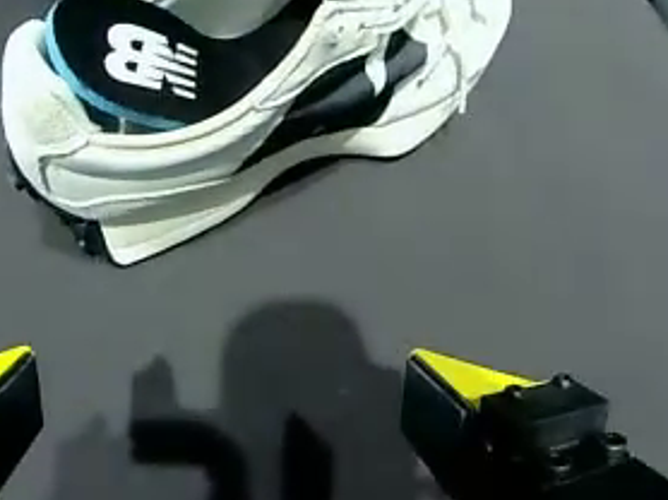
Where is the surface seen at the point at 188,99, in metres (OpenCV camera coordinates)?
(-0.053, -0.055, 0.177)

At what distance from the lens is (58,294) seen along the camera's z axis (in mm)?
226

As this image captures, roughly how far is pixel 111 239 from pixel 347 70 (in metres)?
0.13

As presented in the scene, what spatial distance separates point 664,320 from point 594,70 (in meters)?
0.18

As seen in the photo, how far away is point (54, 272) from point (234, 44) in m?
0.14

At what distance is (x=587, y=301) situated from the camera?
27.1cm

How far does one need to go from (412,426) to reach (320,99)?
0.420 ft

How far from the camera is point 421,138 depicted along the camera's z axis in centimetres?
27.0

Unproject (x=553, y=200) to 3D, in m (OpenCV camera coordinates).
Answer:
(0.133, -0.025, 0.285)

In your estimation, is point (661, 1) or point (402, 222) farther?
point (661, 1)

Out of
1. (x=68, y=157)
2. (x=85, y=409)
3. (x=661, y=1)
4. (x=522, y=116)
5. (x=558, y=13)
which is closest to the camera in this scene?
(x=68, y=157)

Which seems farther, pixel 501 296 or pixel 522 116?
pixel 522 116

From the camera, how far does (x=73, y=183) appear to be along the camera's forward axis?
0.556 ft

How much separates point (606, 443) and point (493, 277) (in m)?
0.19

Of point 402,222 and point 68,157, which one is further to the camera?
point 402,222

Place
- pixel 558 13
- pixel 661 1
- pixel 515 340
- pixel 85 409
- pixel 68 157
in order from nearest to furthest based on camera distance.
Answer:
pixel 68 157
pixel 85 409
pixel 515 340
pixel 558 13
pixel 661 1

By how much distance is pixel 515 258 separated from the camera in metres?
0.27

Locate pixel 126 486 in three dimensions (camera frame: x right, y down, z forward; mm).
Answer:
(-92, 116, 209)

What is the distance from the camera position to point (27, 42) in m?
0.13

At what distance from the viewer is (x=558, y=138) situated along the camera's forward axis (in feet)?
0.97

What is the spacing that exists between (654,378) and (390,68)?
9.72 inches

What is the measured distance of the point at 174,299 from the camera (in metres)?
0.24

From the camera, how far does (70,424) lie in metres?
0.21
